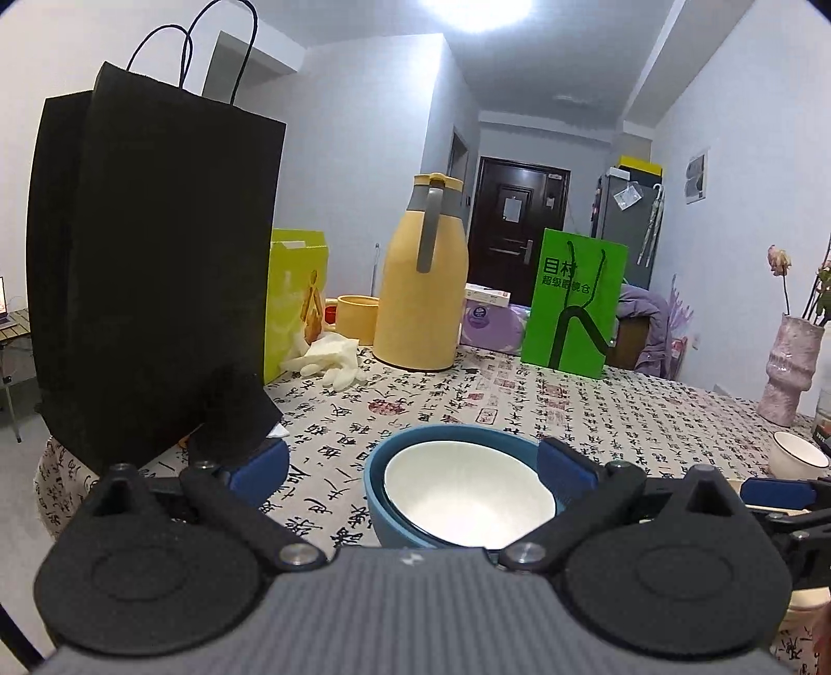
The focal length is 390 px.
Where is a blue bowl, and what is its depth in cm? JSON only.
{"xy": [396, 532], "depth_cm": 17.9}
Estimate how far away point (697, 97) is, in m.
1.725
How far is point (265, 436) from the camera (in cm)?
35.3
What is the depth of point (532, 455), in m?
0.278
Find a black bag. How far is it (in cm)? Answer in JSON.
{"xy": [154, 188], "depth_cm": 23.7}
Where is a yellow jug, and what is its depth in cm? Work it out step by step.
Pixel: (425, 266)
Endpoints: (413, 369), (436, 172)
Span in the image = sqrt((436 - 413)**2 + (369 - 172)**2) = 198 px
Real span ~ 31.1 cm
Distance = focal length * real span / span in the image = 390 * 31.1 / 198 = 61.3 cm
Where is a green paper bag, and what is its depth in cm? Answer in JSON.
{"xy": [570, 329], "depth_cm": 71.5}
